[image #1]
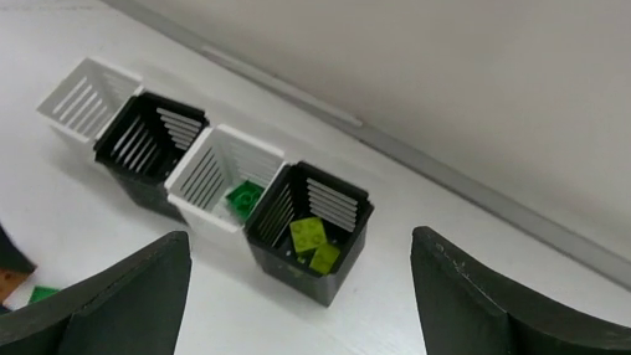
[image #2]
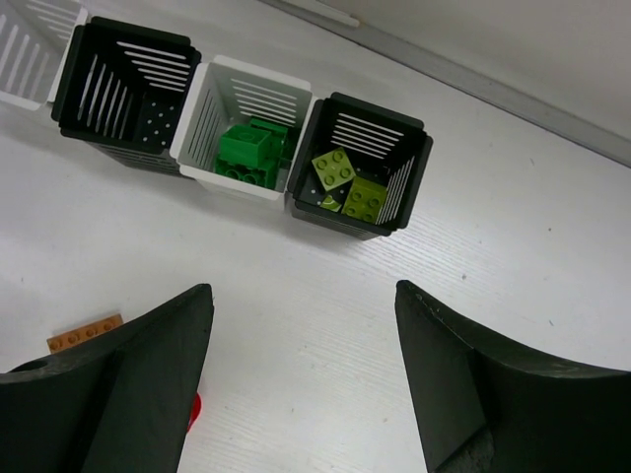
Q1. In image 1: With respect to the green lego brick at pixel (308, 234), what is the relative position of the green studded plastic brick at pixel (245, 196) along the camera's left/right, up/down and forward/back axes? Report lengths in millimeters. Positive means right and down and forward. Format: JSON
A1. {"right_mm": -66, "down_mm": -36, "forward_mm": 25}

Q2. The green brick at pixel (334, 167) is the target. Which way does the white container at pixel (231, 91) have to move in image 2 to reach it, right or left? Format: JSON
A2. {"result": "right"}

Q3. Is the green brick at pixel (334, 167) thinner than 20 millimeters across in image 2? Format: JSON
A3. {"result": false}

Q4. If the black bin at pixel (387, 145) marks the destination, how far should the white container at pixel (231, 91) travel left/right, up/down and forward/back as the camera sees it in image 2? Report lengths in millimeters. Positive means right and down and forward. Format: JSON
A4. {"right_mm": 124, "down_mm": 40, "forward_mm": 14}

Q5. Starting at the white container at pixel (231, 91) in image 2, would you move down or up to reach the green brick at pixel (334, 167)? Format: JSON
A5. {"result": "down"}

